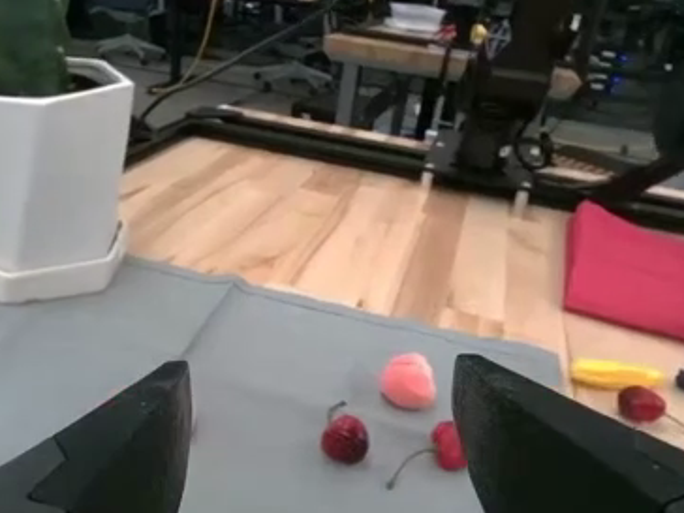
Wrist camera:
Q: So how far away from us is pixel <4, 307> in this picture (m)? Number only.
A: 0.377
Q: What distance separates pixel <329, 109> from the grey mat at <34, 386> (m)? Number only.
A: 2.516
Q: Taking depth into account, what's the distance between pixel <181, 21> and pixel <96, 418> (m)? Number only.
A: 4.851
Q: Camera distance of the grey mat at <34, 386> (m)? Number only.
A: 0.314
Q: Could you check which is nearer to the camera, pixel <96, 418> or pixel <329, 109>?
A: pixel <96, 418>
Q: More than 2 m between the camera and pixel <181, 21>? Return a boolean.
A: True
